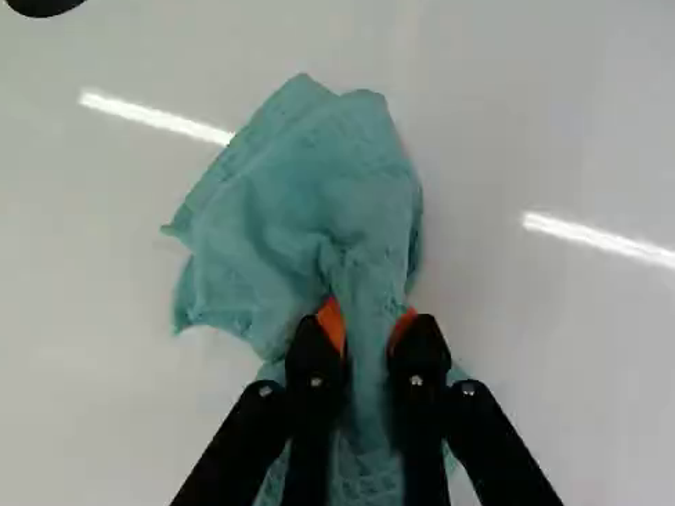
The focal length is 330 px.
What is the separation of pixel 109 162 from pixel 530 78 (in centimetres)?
29.7

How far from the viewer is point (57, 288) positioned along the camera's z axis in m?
0.226

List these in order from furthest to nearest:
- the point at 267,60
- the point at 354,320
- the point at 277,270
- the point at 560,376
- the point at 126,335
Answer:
the point at 267,60, the point at 126,335, the point at 560,376, the point at 277,270, the point at 354,320

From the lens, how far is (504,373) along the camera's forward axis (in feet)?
0.630

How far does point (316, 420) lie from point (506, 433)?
63mm

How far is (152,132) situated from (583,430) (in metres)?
0.335

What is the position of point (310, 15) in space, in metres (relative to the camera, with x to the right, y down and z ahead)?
(-0.019, -0.174, 0.241)

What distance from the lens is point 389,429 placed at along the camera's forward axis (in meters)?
0.115

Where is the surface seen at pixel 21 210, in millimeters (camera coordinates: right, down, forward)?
(-213, -29, 237)

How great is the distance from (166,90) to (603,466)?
0.371m

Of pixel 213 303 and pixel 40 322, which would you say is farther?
pixel 40 322

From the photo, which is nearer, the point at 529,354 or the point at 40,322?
the point at 529,354

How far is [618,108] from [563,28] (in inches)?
2.82

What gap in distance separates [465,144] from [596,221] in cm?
9.9

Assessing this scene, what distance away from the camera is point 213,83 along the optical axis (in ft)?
0.783

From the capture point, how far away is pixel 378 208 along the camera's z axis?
15.9 cm

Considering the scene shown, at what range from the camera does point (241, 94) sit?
0.772 feet

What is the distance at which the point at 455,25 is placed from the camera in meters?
0.230

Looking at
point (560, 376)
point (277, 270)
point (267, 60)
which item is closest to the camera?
point (277, 270)

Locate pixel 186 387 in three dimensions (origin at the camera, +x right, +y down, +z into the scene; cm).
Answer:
(-9.1, 8.2, 20.8)

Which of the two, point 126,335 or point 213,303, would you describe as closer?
point 213,303

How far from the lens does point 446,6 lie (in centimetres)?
23.3

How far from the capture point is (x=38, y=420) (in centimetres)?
21.4
